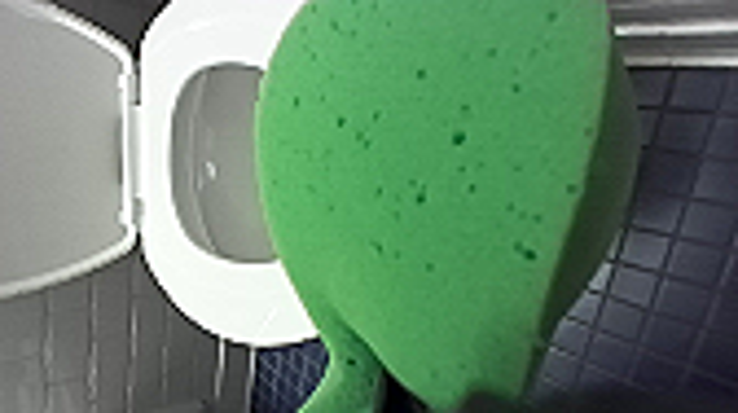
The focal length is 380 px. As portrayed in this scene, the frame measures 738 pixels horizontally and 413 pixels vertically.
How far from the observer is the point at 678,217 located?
48.1 centimetres

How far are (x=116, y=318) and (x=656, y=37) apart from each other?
109.4 centimetres

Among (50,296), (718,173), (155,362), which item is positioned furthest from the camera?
(155,362)

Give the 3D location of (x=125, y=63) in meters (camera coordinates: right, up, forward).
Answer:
(-0.307, 0.193, 0.503)

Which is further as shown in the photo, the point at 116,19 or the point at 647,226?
the point at 116,19

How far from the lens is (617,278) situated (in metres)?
0.530

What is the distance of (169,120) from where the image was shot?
47.9cm

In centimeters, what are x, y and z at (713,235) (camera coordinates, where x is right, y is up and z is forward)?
(43.0, -3.0, 46.0)

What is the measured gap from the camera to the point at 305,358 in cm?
103.4

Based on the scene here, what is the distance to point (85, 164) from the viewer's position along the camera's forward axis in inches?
19.74

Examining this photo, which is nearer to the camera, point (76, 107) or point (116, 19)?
point (76, 107)

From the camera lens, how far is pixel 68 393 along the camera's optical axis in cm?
81.7

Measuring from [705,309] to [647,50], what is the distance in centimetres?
32.8

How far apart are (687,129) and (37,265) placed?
82.9 centimetres

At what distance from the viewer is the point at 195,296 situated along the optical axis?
467mm

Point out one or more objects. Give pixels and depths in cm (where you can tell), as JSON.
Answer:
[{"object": "open seat", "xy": [164, 243], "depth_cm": 49.9}, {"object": "raised lid", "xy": [54, 142], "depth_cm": 48.0}, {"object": "sponge", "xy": [441, 199]}]

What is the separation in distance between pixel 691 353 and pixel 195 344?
3.430 feet

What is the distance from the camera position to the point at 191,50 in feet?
1.449
